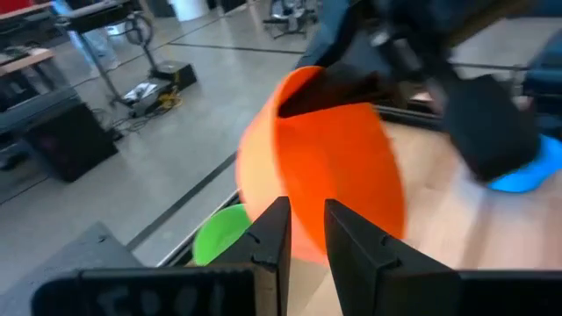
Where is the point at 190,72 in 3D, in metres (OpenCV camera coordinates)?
(-1.068, -1.018, 3.273)

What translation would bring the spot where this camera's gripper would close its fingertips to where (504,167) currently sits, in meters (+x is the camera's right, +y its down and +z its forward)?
(0.078, -0.016, 0.003)

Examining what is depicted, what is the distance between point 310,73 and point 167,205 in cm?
183.1

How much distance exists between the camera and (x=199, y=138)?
92.82 inches

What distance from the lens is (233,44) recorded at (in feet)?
13.52

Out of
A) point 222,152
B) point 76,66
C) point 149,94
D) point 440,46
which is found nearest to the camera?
point 440,46

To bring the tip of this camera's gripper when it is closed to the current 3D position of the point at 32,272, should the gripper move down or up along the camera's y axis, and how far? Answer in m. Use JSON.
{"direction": "down", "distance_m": 0.087}

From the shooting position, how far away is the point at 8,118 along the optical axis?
2.07m

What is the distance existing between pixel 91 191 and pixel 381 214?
7.943 ft

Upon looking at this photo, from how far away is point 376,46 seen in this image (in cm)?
14.4

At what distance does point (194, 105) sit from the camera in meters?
2.85

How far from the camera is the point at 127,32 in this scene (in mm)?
2758

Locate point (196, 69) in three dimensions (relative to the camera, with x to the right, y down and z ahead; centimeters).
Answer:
(-111.7, -116.3, 362.9)

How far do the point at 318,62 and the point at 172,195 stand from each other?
187.7 cm

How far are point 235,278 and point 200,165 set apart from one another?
6.942 feet

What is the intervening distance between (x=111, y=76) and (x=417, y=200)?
4.17 meters

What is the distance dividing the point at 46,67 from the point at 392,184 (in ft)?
9.92

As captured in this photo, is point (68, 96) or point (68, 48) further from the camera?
point (68, 48)

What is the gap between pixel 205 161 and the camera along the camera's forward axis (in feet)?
6.82

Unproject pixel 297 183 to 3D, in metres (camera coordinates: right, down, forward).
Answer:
(0.010, 0.016, 0.207)

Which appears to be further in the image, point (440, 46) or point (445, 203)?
point (445, 203)

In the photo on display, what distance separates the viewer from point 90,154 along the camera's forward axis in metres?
2.30

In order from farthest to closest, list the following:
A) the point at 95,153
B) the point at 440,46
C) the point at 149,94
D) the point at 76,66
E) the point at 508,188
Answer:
the point at 76,66
the point at 149,94
the point at 95,153
the point at 508,188
the point at 440,46

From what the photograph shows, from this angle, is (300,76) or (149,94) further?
(149,94)

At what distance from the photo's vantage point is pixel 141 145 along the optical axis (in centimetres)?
247.6

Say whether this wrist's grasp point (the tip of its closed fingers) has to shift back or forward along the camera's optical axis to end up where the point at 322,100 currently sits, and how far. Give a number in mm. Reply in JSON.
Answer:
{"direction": "forward", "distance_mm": 60}

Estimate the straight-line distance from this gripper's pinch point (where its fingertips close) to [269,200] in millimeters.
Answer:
27
